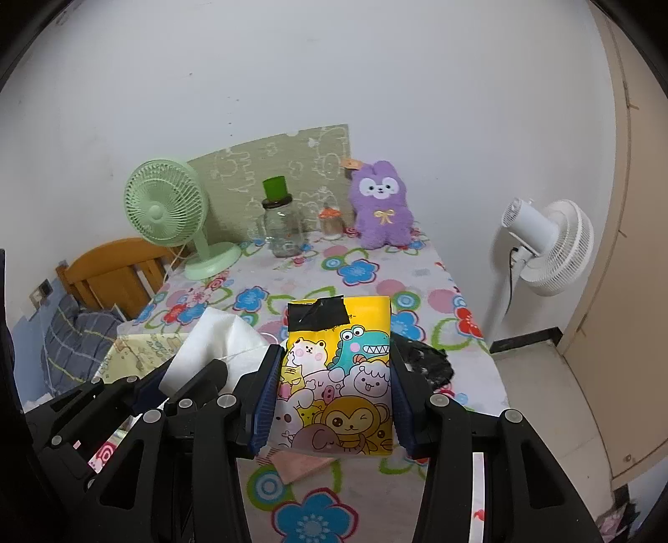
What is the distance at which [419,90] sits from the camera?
48.4 centimetres

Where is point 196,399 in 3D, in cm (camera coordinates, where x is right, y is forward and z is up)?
(-6.5, 10.3, -5.5)

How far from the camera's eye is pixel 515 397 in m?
0.87

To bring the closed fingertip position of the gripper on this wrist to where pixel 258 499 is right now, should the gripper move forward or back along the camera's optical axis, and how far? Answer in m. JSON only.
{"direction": "forward", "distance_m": 0.067}

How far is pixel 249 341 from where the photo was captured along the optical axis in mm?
155

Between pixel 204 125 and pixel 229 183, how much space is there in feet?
0.62

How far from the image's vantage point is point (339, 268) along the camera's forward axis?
53.6 cm

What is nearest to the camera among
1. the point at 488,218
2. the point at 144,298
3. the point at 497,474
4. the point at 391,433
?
the point at 497,474

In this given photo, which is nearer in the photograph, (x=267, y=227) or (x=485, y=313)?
(x=267, y=227)

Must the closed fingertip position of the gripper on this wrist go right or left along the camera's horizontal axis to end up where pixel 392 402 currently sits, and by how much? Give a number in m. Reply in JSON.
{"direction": "right", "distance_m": 0.022}

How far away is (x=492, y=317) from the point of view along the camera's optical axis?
2.979 feet

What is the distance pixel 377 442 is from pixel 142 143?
2.963 ft

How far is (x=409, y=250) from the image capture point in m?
0.56

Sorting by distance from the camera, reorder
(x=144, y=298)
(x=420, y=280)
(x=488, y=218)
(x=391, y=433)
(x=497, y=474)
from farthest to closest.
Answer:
1. (x=144, y=298)
2. (x=488, y=218)
3. (x=420, y=280)
4. (x=391, y=433)
5. (x=497, y=474)

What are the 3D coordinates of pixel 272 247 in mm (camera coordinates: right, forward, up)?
(-142, 597, 93)

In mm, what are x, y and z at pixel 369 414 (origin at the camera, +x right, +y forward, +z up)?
(14, 87, -48)

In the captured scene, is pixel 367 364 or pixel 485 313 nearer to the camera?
pixel 367 364

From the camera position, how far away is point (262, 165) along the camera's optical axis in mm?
616

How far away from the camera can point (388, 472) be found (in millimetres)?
210

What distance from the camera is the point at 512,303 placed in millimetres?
893

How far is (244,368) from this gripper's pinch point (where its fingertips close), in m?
0.06

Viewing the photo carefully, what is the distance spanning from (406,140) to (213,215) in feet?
1.92

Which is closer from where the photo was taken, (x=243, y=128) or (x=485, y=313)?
(x=243, y=128)

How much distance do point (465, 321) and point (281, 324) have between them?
29.9 cm

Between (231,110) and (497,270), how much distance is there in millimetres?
985

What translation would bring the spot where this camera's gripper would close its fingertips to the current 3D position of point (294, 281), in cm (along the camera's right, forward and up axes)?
(-7.7, 39.5, 4.6)

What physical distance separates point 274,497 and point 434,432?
0.791 feet
